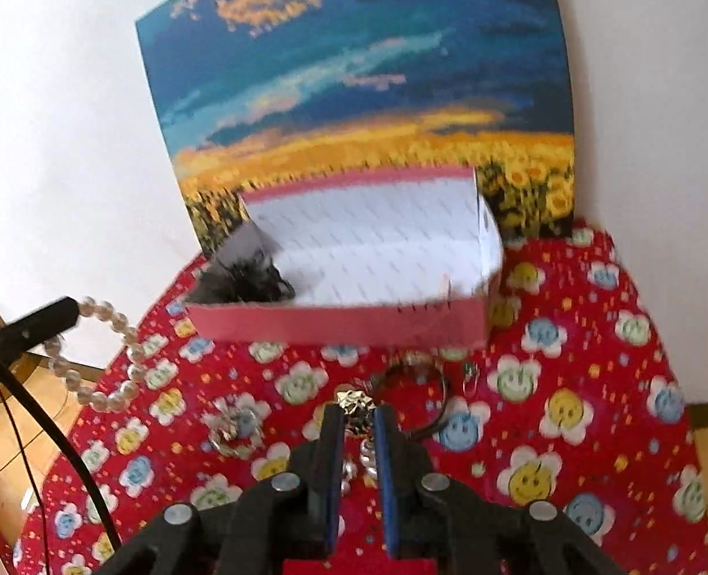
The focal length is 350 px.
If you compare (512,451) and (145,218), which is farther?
(145,218)

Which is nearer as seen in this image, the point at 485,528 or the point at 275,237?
the point at 485,528

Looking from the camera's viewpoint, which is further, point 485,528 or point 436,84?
point 436,84

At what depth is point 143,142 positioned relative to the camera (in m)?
0.46

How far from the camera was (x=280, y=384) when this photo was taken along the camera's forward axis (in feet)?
0.87

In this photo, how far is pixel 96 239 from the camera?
622 mm

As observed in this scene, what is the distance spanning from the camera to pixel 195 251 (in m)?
0.57

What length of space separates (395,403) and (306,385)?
0.07 m

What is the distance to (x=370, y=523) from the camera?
0.17 metres

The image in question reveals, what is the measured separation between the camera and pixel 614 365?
202 mm

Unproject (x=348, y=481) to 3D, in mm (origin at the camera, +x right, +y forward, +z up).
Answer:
(-4, 191, -117)

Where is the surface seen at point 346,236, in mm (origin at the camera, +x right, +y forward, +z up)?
(-8, 413, 60)

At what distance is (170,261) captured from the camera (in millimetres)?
599

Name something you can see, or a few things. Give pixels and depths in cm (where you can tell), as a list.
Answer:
- small green earring [469,372]: 23.5 cm
- silver brooch [231,427]: 24.2 cm
- red smiley-flower cloth [556,444]: 17.4 cm
- pink box [343,323]: 26.1 cm
- dark bracelet [427,398]

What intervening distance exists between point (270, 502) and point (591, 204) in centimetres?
45.4

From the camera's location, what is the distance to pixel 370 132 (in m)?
0.34

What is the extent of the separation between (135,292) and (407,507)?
80.3cm

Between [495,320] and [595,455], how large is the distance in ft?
0.45
